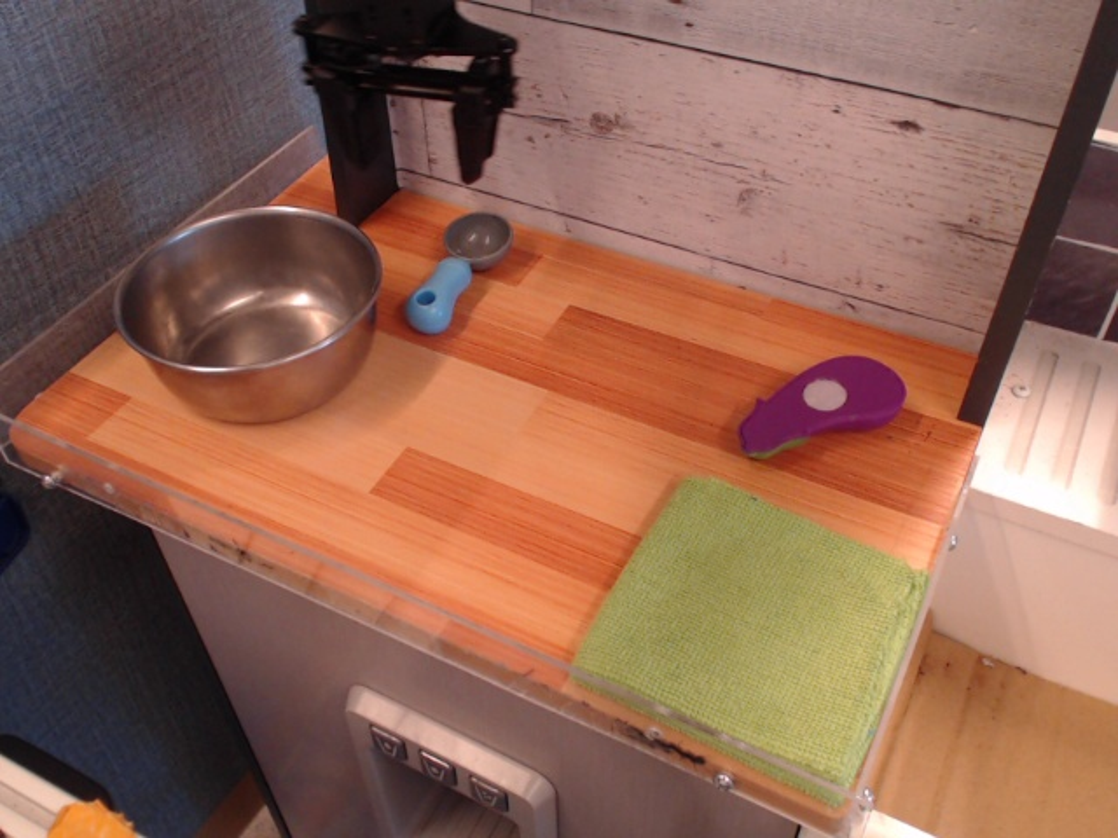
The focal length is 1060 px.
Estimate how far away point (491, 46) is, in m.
0.458
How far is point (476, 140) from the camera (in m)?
0.480
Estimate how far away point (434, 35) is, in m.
0.464
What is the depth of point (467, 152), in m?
0.487
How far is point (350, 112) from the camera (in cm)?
49.0
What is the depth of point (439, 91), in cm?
47.7
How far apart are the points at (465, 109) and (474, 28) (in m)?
0.035
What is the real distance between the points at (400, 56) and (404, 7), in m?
0.022
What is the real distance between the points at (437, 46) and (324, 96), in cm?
6.1
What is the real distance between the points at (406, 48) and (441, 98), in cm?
3.0
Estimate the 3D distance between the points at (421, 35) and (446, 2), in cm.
3.0
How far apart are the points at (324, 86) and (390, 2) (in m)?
0.056
